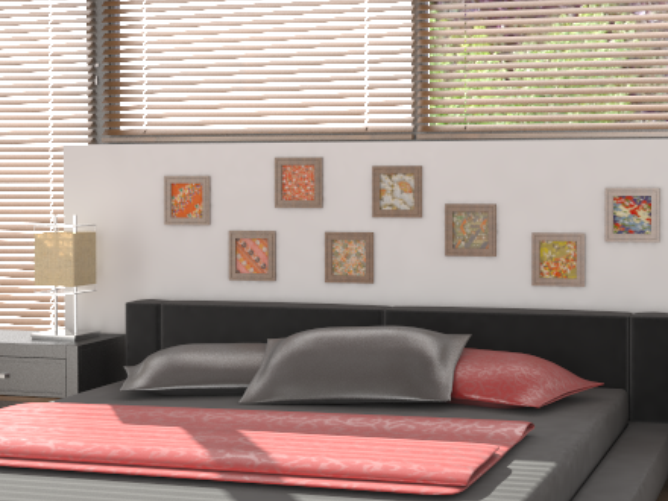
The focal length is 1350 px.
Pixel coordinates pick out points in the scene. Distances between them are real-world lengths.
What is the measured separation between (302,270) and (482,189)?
0.80 metres

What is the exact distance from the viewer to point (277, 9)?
5.71 metres

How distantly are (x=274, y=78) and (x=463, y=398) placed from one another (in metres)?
1.89

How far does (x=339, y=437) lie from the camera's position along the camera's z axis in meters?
3.63

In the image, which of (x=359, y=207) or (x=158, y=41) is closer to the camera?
(x=359, y=207)

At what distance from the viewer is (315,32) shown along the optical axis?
5.65 meters

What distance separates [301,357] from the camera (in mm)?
4536

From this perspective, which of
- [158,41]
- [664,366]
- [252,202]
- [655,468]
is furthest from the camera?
[158,41]

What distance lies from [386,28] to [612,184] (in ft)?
3.89

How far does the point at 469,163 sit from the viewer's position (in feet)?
16.8

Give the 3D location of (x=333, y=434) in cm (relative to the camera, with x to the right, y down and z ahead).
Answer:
(0, 52, 380)

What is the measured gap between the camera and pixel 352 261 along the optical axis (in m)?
5.28

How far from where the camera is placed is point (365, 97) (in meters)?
5.51

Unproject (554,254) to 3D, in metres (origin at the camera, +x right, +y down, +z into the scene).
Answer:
(0.83, 0.01, 5.01)

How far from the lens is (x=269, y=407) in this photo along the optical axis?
14.5ft

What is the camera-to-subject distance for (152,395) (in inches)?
185

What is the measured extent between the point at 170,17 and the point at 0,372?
5.43 ft

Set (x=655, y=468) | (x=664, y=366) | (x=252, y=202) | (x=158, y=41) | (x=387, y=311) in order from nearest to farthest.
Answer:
(x=655, y=468), (x=664, y=366), (x=387, y=311), (x=252, y=202), (x=158, y=41)

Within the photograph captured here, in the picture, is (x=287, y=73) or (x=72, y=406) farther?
(x=287, y=73)

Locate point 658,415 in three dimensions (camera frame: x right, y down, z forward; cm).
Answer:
(115, 58, 473)

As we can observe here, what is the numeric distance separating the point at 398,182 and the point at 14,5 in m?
2.07

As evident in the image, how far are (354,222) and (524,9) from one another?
1.09 metres

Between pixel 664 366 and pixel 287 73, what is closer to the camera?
pixel 664 366
